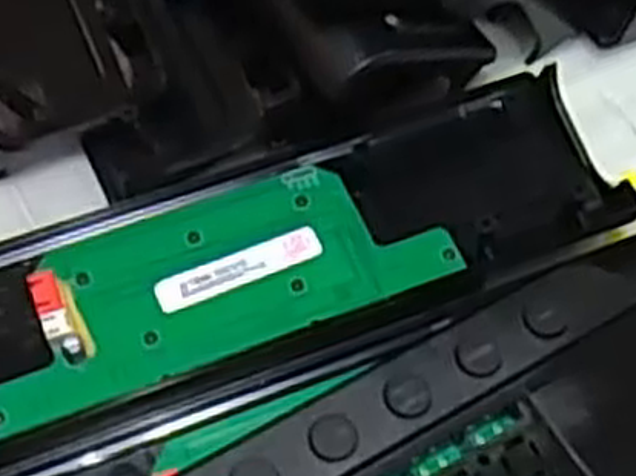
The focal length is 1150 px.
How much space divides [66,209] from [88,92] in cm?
4.0

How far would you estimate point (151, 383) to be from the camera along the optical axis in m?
0.314

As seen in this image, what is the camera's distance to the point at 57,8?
1.227 feet

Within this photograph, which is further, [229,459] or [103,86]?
[103,86]

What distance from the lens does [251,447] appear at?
27.6 centimetres

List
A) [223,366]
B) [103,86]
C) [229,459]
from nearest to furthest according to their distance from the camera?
[229,459] → [223,366] → [103,86]

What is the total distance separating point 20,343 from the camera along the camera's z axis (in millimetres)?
327

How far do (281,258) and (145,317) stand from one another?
0.043 m

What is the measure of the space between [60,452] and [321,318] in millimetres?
79

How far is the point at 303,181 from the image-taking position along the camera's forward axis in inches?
13.65

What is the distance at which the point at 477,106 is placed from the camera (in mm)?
370

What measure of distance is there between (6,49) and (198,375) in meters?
0.133

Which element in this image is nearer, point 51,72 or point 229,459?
point 229,459

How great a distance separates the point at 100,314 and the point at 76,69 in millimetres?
89

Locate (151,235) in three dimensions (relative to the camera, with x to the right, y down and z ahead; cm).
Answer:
(-4.9, -0.1, 33.5)

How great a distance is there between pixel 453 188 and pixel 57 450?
139 millimetres

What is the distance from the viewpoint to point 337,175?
0.348 meters

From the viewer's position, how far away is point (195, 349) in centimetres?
31.9

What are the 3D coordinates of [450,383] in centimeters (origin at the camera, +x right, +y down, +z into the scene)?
(3.3, 3.6, 28.9)

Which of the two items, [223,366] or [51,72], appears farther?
[51,72]

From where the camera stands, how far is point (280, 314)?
0.323m

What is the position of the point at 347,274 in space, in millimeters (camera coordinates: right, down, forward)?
(9, 10, 331)

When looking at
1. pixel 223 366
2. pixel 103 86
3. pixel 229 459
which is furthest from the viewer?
pixel 103 86
